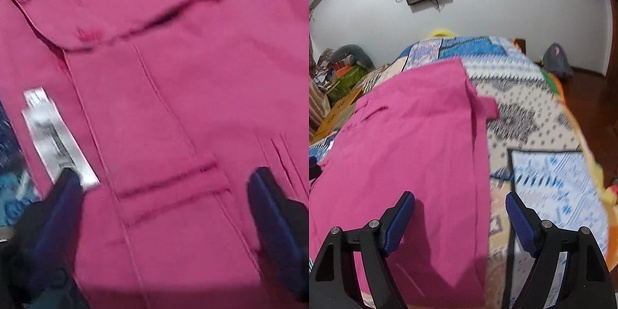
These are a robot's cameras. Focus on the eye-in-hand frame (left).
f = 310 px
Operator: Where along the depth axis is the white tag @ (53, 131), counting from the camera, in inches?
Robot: 5.8 inches
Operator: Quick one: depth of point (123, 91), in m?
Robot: 0.159 metres
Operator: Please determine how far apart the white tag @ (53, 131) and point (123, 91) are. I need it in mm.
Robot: 43 millimetres
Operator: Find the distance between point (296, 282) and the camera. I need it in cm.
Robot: 7.3 centimetres
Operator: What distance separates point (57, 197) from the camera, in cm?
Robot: 10.1 centimetres
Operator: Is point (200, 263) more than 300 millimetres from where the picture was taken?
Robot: no
